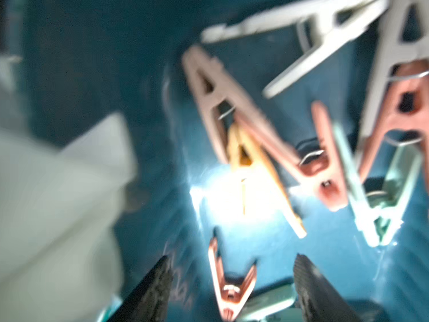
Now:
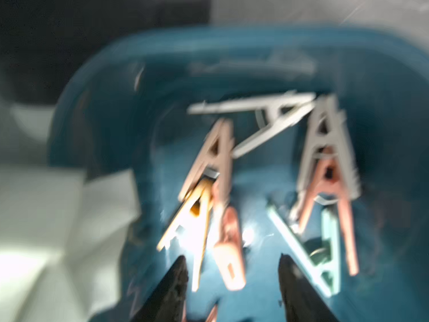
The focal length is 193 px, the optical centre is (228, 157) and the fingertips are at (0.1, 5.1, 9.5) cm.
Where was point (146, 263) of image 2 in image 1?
[178, 226]
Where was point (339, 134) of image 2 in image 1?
out of view
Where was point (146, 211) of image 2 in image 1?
[170, 173]
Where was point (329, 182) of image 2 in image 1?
[407, 114]
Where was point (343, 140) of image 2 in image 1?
out of view
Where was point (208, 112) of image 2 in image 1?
[229, 37]
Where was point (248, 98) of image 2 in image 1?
[286, 6]
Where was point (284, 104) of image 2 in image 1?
[342, 6]
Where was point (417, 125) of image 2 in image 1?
out of view
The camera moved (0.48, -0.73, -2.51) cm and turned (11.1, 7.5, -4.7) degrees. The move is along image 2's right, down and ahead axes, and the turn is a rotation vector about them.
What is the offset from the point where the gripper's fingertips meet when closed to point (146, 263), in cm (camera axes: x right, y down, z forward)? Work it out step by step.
In image 1: (178, 226)
Lens distortion: small, but non-square pixels can throw off triangulation
Depth ≈ 13.9 cm
Right of the camera ≈ -5.9 cm
Down from the camera ≈ 7.2 cm
From the fingertips = (right, down, depth) − fingertips = (-5.9, 7.2, 13.9) − (0.1, 5.1, 9.5) = (-6.0, 2.1, 4.4) cm
Is that point where the fingertips would close? no
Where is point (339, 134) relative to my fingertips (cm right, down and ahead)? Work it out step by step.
In image 1: out of view, so can't triangulate
Depth ≈ 11.7 cm
Right of the camera = (x − centre x) × depth / focal length = (339 − 228) × 11.7 / 193 = 6.7 cm
Down from the camera = (y − centre y) × depth / focal length = (134 − 157) × 11.7 / 193 = -1.4 cm
From the fingertips = (right, down, depth) − fingertips = (6.7, -1.4, 11.7) − (0.1, 5.1, 9.5) = (6.6, -6.5, 2.2) cm
Is that point where the fingertips would close? no
